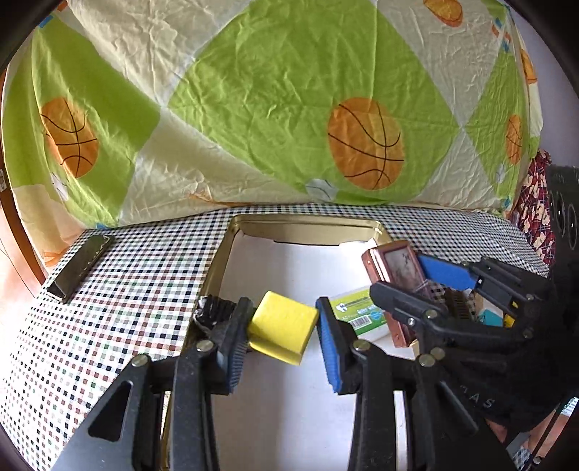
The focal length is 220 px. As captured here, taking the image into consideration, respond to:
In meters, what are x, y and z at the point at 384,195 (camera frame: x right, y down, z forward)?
(0.193, -0.098, 0.383)

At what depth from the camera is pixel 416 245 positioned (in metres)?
0.320

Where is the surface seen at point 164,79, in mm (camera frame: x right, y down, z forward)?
(-164, -233, 207)

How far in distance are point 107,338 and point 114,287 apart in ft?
0.268

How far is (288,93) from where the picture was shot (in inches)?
9.91

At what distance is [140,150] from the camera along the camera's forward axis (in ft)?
0.890

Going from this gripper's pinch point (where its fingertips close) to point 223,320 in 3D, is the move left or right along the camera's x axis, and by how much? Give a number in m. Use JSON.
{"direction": "left", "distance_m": 0.044}

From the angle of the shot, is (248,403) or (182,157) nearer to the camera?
(248,403)

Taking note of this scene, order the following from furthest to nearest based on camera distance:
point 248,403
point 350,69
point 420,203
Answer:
1. point 420,203
2. point 350,69
3. point 248,403

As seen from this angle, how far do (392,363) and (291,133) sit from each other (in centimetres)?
30.7

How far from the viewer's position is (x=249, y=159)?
32.2 centimetres

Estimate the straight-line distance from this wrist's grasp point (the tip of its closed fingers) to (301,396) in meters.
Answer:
0.084

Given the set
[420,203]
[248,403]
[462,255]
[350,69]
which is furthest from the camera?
[420,203]

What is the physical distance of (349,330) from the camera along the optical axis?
90mm

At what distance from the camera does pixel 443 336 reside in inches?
3.06

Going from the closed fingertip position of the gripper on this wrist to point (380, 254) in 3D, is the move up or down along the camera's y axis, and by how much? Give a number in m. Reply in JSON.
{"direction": "up", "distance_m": 0.030}

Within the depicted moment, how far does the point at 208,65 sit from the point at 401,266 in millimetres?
320

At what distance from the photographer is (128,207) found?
308 mm

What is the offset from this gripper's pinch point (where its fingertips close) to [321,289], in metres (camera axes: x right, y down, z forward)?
(0.043, 0.012, 0.110)

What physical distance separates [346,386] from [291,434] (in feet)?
0.334

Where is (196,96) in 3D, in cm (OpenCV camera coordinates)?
(-11.9, -20.7, 23.5)

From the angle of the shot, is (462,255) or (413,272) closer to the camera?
(413,272)

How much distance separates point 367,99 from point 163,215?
38.5cm

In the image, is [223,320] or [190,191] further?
[190,191]

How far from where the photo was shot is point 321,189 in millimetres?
373

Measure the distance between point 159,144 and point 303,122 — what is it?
0.730 feet

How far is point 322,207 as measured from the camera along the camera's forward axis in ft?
1.331
